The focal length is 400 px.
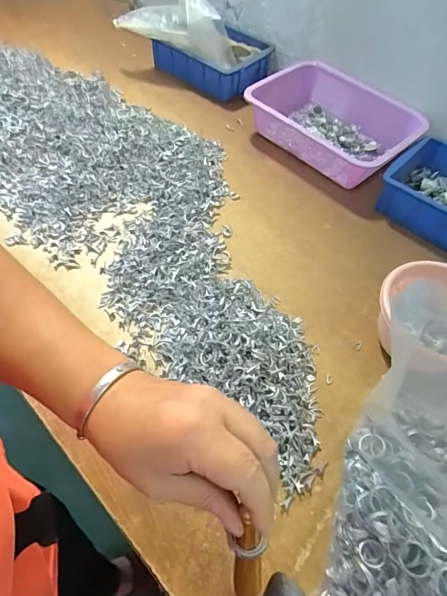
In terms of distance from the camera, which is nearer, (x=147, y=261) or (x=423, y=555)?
(x=423, y=555)

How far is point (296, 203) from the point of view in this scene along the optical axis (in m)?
0.693

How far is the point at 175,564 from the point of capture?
395 mm

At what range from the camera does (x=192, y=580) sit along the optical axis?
0.388 m

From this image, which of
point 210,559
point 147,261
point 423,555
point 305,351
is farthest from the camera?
point 147,261

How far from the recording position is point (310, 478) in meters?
0.448

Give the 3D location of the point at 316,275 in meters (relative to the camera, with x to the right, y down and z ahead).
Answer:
(0.145, -0.034, 0.616)

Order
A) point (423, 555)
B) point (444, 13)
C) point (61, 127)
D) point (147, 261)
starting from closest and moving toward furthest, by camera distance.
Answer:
point (423, 555) → point (147, 261) → point (444, 13) → point (61, 127)

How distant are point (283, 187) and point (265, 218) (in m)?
0.080

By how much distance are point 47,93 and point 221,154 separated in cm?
41.7

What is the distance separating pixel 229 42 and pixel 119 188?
451mm

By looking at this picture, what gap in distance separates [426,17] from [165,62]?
1.759 ft

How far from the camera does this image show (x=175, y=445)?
0.201 meters

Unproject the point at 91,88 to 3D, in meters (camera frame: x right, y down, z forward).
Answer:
(-0.292, -0.460, 0.871)

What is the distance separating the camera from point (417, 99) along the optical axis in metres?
0.787

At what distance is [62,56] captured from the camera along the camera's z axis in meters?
1.170

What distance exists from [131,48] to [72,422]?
3.465ft

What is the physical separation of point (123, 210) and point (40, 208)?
13.6cm

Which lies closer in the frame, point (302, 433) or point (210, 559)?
point (210, 559)

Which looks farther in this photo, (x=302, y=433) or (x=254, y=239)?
(x=254, y=239)

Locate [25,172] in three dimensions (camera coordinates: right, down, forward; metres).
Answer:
(-0.357, -0.226, 0.714)

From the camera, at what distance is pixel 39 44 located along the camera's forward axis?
1169mm

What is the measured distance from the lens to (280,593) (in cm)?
23.4
